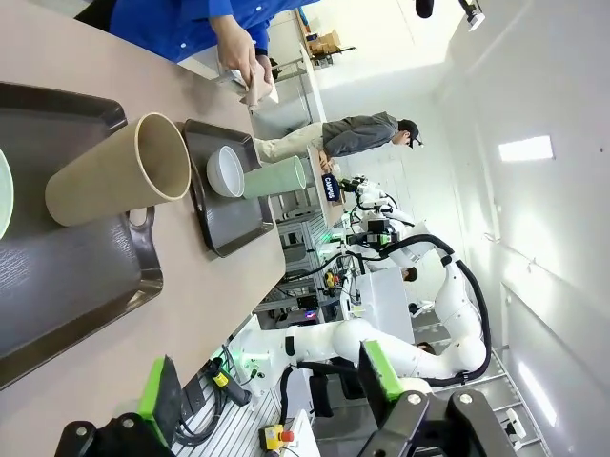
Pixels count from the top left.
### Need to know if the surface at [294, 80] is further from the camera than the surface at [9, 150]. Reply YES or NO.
YES.

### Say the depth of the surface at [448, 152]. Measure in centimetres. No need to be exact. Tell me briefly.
Depth: 441 centimeters.

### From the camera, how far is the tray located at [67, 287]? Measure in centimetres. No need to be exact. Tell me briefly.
Approximately 33 centimeters.

